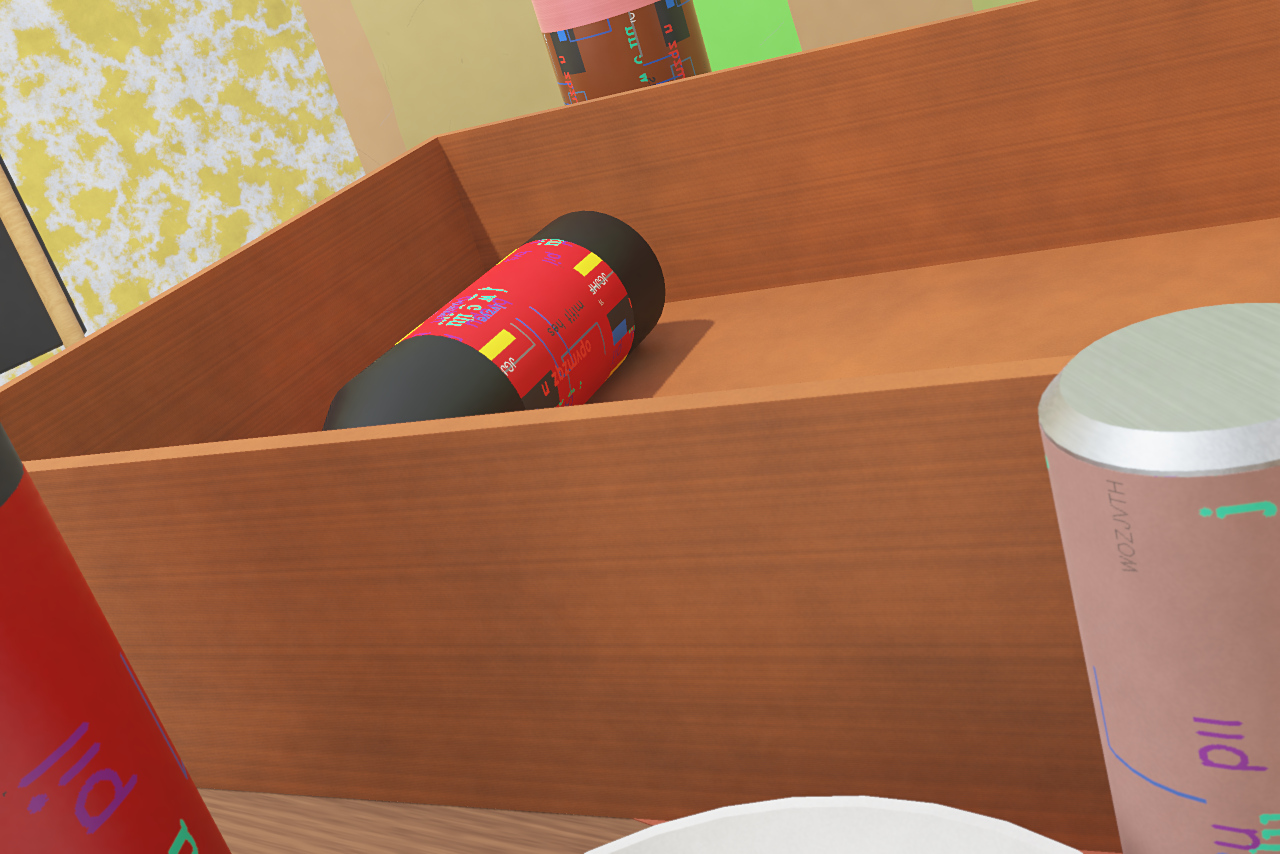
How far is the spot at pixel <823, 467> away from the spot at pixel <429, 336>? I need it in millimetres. About 297 millimetres
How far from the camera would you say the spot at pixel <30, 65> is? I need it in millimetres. About 2483 millimetres
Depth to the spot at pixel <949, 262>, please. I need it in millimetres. About 665 millimetres
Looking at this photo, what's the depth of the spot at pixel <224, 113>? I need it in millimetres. About 2744 millimetres
